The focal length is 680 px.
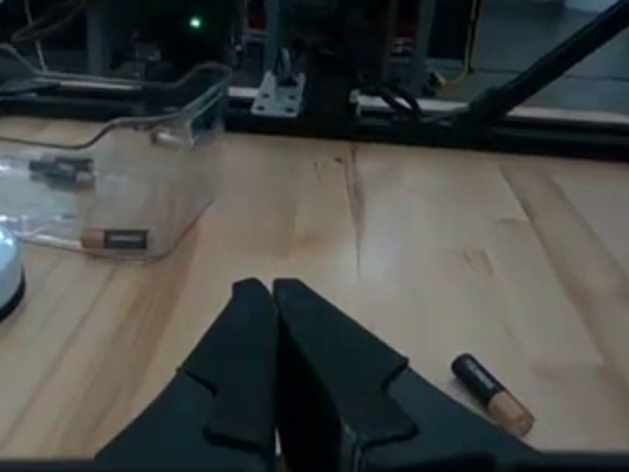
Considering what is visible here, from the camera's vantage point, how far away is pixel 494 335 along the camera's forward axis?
0.429 meters

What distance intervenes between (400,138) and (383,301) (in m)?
0.321

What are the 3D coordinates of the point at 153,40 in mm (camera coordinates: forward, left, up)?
(574, 141, 172)

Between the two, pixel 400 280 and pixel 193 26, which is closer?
pixel 400 280

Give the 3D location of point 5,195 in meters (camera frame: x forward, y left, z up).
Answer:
(0.535, 0.259, 0.033)

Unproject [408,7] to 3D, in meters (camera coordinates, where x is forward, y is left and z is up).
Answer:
(3.207, -0.427, 1.067)

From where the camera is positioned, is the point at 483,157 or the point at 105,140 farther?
the point at 483,157

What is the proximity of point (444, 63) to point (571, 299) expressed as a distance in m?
3.336

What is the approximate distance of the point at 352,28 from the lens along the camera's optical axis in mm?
673

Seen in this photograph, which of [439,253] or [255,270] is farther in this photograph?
[439,253]

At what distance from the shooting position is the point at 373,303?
0.446m

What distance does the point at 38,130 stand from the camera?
0.682 metres

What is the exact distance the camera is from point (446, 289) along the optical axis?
0.472m

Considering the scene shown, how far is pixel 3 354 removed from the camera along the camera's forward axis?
0.355 metres

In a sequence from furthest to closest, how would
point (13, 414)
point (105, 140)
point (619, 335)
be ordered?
point (105, 140)
point (619, 335)
point (13, 414)

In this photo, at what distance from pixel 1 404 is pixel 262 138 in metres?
0.449

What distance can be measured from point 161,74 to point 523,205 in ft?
1.088

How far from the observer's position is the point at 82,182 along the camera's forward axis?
517 millimetres

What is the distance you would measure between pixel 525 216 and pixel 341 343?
537mm

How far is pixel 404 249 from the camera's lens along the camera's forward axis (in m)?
0.517

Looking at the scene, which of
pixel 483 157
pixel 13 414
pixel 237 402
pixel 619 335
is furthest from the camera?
pixel 483 157

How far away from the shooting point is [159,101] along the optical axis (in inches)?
22.54

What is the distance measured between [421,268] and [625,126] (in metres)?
0.399
